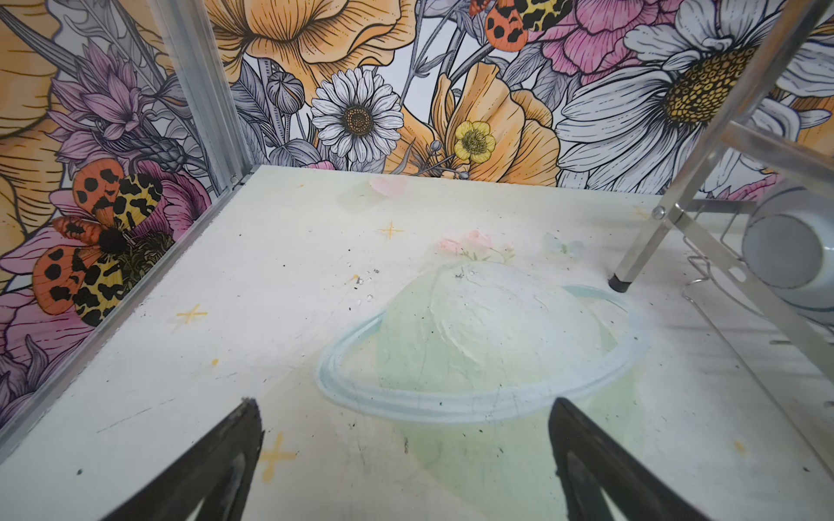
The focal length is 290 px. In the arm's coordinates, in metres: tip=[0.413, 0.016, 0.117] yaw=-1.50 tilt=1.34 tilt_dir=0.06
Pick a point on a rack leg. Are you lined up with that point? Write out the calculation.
Rack leg: pixel (631, 257)
Going straight down, the gripper lands at: (396, 507)
Offset right in the image ≈ 0.208 m
Offset up in the image ≈ 0.158 m
Image right, in the arm's axes = (cos(yaw), sin(yaw)) = (cos(-1.50), sin(-1.50)) = (0.071, -0.997)
Image up, in the arm's axes = (-sin(yaw), cos(yaw)) = (0.997, 0.071)
Move = offset right × image right + offset up × image up = 0.208 × (0.071, -0.997) + 0.158 × (0.997, 0.071) = (0.172, -0.196) m
New position = tip + move = (0.413, 0.016) + (0.172, -0.196) = (0.585, -0.180) m
Length of the move = √(0.172² + (-0.196)²) = 0.261 m
Lined up (within 0.02 m)? 0.261 ≥ 0.02, so no
